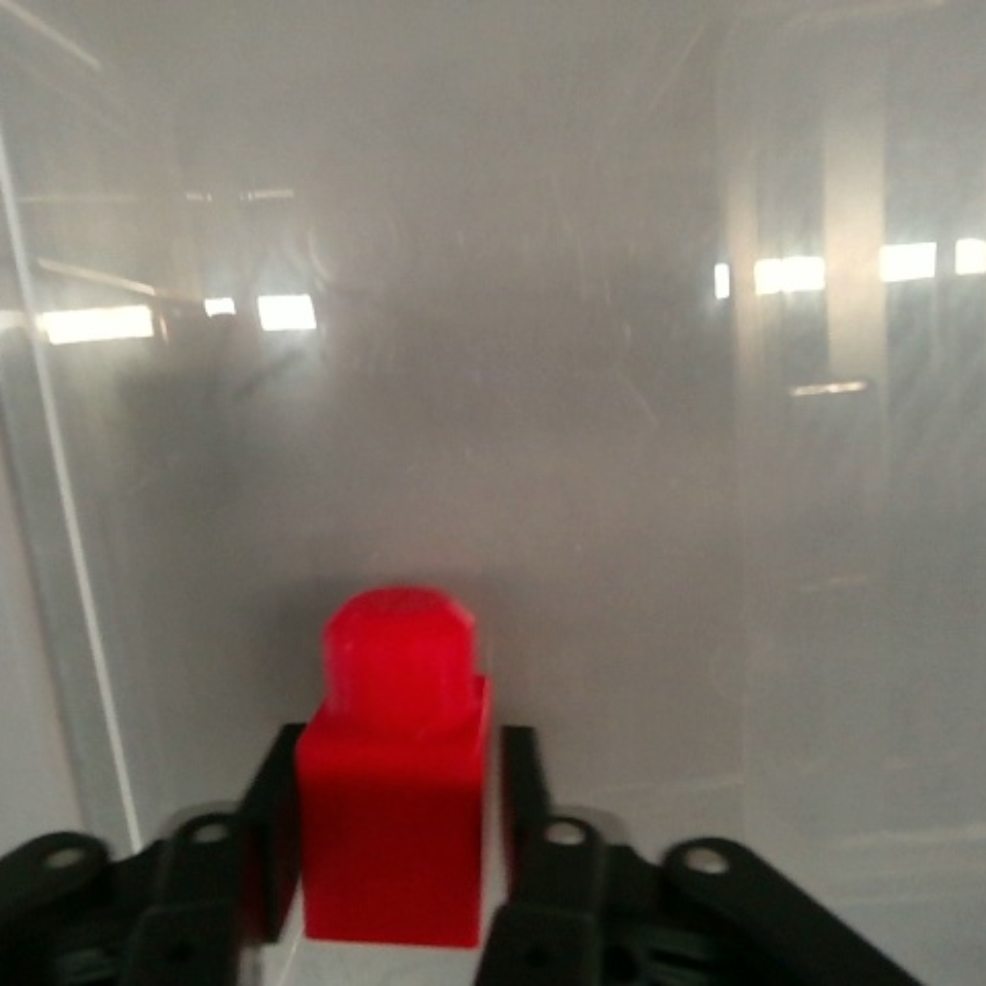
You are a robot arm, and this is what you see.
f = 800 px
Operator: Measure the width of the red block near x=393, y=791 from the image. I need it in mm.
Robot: About 33 millimetres, judging by the image.
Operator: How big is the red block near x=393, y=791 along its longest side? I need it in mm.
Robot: 62 millimetres.
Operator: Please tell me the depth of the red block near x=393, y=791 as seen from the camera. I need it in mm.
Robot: About 132 millimetres.
